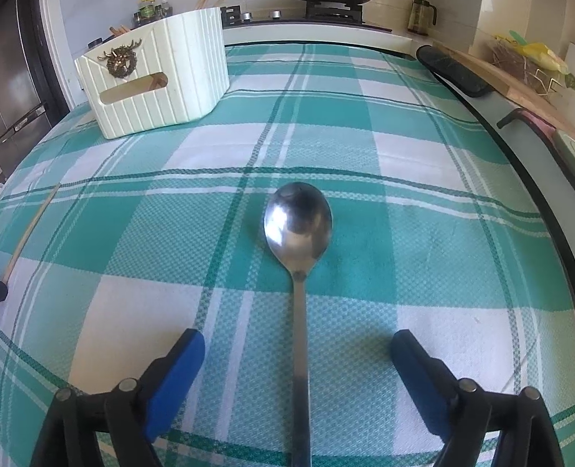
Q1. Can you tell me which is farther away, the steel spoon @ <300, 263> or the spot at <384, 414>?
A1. the steel spoon @ <300, 263>

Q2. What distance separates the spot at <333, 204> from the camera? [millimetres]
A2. around 160 mm

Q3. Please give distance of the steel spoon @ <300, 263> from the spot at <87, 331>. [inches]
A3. around 5.3 in

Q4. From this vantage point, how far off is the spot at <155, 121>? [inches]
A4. around 9.5 in

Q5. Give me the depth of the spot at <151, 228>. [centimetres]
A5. around 15.5 cm

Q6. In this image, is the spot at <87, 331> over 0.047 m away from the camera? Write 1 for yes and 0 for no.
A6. 1

